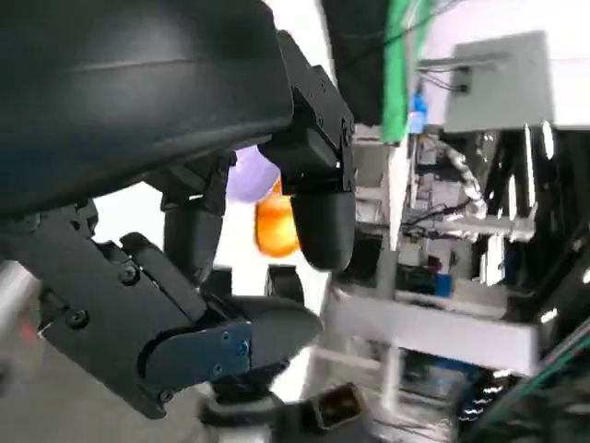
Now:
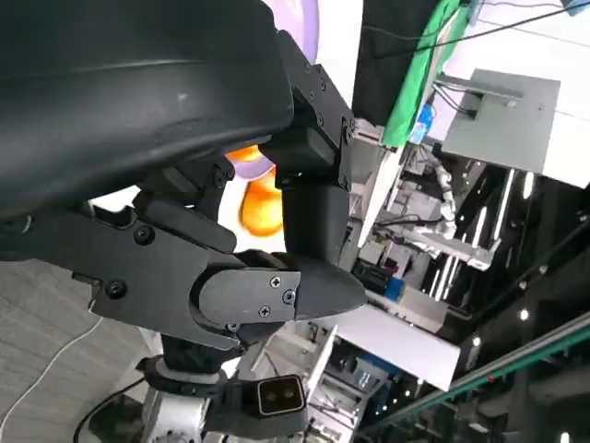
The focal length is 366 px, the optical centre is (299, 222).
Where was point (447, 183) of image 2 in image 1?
[463, 163]
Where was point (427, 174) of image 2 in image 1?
[440, 161]
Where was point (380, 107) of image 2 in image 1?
[369, 107]
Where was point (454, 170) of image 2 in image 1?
[466, 150]
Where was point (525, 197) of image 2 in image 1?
[549, 157]
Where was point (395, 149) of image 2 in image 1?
[397, 144]
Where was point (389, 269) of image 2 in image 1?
[433, 267]
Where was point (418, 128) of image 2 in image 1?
[414, 118]
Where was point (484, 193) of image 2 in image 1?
[505, 164]
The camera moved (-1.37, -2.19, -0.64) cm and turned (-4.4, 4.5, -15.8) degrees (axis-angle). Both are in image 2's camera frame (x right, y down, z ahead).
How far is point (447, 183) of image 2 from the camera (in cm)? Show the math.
In image 1: (463, 163)
Lens distortion: small
Corrected for the turn = (463, 163) rotated by (4.4, -4.5, 15.8) degrees = (445, 179)
Shift in y = 179 - 183 = -4 px, too small to triangulate
Depth by eye ≈ 204.6 cm
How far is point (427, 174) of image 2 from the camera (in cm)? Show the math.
In image 1: (440, 161)
Lens distortion: small
Corrected for the turn = (440, 161) rotated by (4.4, -4.5, 15.8) degrees = (424, 171)
Shift in x = 424 - 427 = -3 px, too small to triangulate
Depth by eye ≈ 237.0 cm
